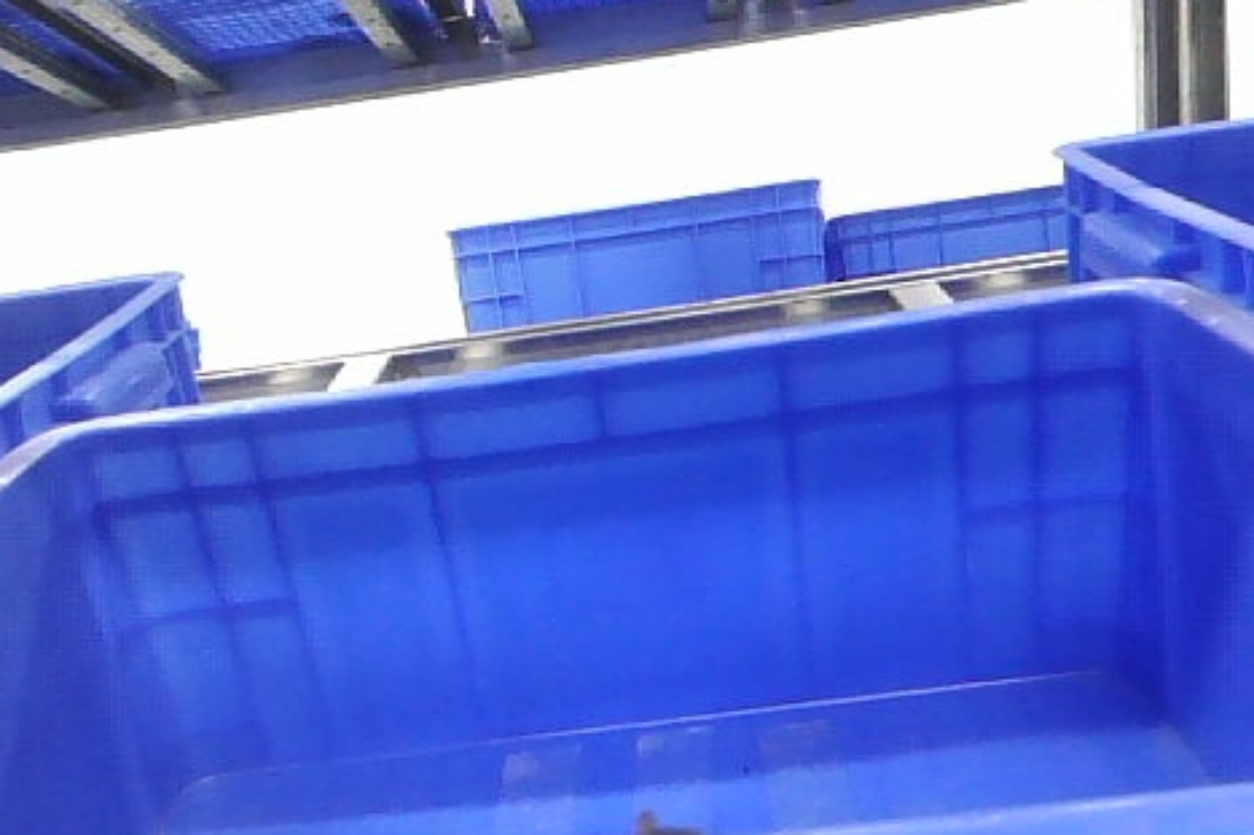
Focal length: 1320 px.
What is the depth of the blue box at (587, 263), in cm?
153.6
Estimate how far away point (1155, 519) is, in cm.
49.3
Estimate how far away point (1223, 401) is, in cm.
42.7
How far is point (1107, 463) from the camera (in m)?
0.509
